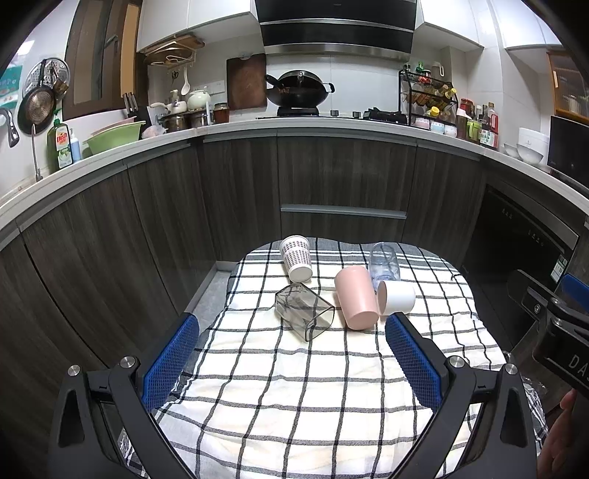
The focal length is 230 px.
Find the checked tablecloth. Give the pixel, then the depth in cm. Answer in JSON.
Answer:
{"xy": [294, 387], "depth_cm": 29.0}

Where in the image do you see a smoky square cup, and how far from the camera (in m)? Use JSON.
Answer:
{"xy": [303, 312], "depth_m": 0.385}

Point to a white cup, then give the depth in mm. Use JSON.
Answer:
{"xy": [396, 297], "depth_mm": 370}

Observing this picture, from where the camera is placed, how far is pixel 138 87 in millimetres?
969

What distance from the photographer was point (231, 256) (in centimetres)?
122.1

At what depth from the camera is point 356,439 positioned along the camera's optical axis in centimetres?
21.2

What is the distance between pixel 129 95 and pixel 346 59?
130.1 centimetres

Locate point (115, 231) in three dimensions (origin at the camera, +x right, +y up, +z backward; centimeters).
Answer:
(-51.5, 5.4, -51.5)

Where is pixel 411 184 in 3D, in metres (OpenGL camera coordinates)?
(0.527, 0.291, -0.865)

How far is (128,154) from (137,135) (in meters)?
0.49

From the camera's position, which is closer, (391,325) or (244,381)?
(391,325)

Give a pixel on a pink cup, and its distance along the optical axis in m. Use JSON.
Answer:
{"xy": [356, 297], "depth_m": 0.374}

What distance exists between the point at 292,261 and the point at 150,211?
55.1 cm

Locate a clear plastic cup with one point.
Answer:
(384, 262)

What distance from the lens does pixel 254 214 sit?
1.06 meters

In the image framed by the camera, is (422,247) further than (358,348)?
Yes

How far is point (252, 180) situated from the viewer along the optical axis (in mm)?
970

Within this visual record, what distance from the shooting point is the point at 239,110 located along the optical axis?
4.147 feet

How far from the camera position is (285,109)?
0.97 metres

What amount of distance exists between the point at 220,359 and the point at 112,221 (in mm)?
506

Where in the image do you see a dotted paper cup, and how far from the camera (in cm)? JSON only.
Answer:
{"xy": [295, 253], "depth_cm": 49.3}

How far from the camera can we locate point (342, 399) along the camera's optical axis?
269 mm

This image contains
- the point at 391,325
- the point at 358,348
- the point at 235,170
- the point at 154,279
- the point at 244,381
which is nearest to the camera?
the point at 391,325
